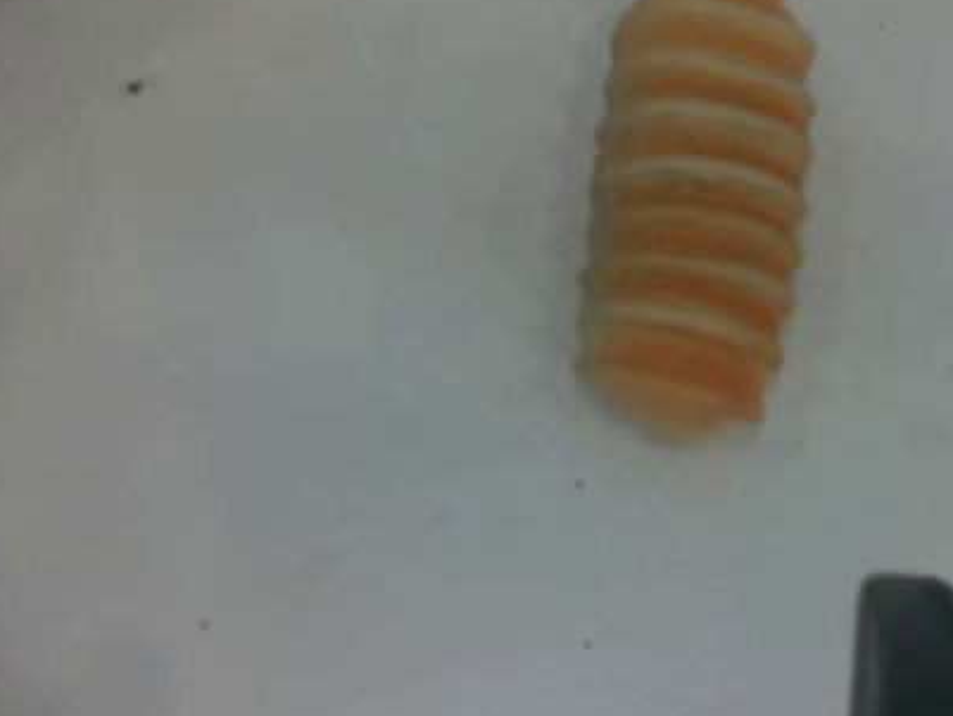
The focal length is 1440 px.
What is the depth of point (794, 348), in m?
0.435
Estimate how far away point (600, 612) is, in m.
0.405
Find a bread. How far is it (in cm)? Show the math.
Position in the image: (695, 201)
Opposite edges: (591, 192), (801, 215)
Size in pixels = √((801 − 591)² + (215 − 192)²) = 211 px
Actual size ≈ 6.1 cm
Depth = focal length × actual size ÷ size in pixels = 1440 × 6.1 ÷ 211 = 41.6 cm
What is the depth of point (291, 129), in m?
0.456
